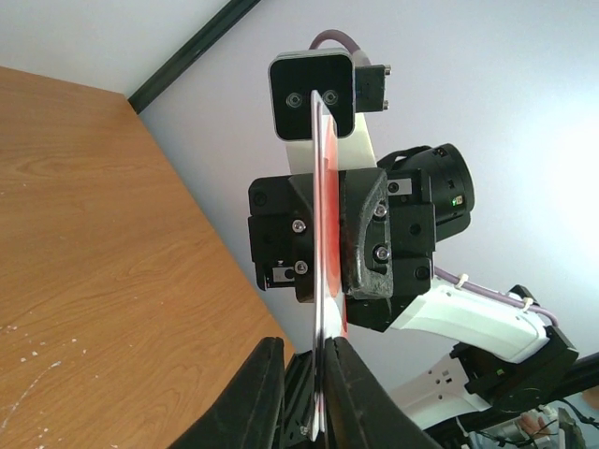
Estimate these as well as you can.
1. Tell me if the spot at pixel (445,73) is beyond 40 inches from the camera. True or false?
False.
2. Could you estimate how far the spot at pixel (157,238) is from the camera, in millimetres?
Around 653 millimetres.
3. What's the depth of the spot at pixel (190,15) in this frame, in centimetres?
Around 74.0 centimetres.
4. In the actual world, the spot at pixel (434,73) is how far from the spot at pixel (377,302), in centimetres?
Around 60.1 centimetres.
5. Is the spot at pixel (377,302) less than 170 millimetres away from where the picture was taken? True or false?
False.
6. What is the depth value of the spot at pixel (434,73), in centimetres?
Around 72.2 centimetres.
